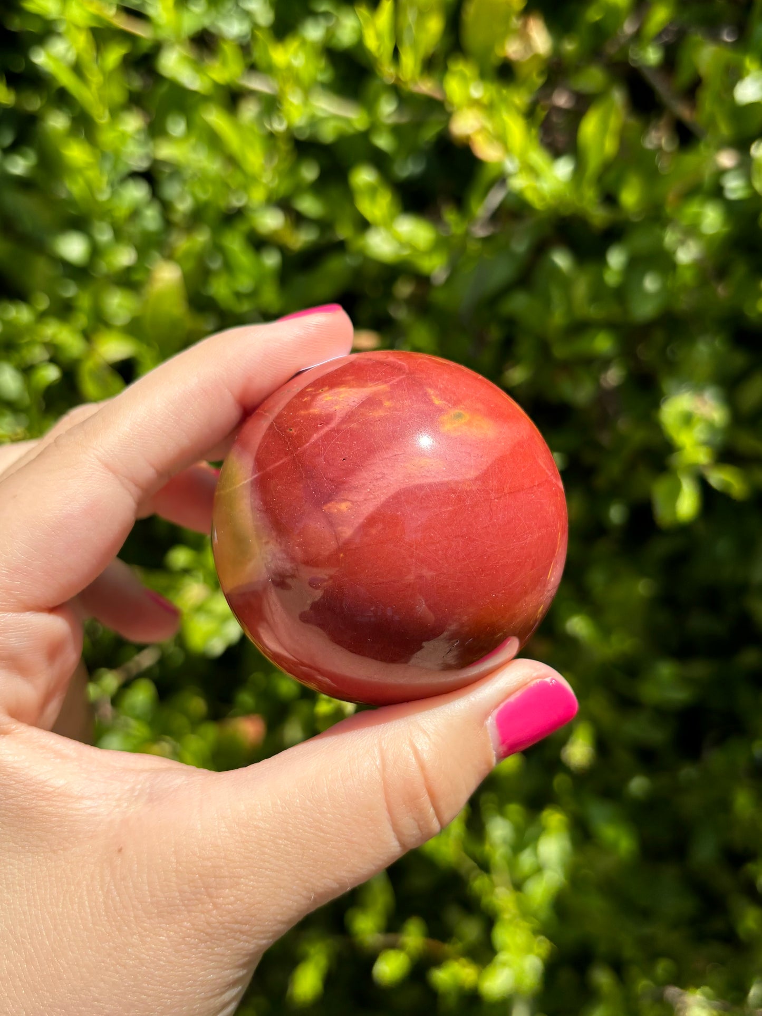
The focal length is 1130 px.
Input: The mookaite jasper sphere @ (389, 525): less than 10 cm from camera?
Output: No.
